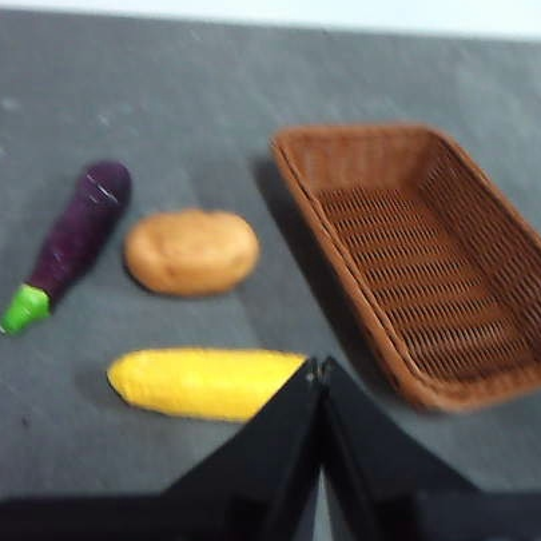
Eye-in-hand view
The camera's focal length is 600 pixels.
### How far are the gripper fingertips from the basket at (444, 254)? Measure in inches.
approx 17.0 inches

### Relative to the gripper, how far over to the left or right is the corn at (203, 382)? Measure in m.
Close to 0.069 meters to the left.

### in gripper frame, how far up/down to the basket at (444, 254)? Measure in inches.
You'd move 4.7 inches down.

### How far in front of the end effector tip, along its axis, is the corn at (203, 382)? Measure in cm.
Roughly 19.7 centimeters ahead of the tips.

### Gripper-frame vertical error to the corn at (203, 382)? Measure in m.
Shift 0.126 meters down.

